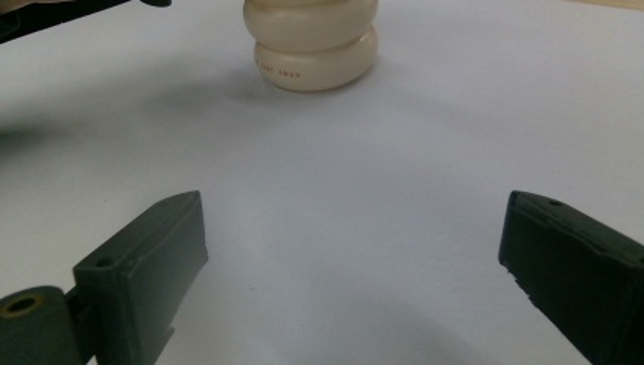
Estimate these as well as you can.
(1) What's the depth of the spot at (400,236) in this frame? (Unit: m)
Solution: 0.163 m, roughly.
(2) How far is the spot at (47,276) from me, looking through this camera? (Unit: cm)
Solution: It's about 17.2 cm away.
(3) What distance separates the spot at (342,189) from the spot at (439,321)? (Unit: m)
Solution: About 0.084 m.
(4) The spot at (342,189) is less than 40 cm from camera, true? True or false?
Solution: True
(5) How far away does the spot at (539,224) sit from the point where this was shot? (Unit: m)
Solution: Roughly 0.078 m from the viewpoint.
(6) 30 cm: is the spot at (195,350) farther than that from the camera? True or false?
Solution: False
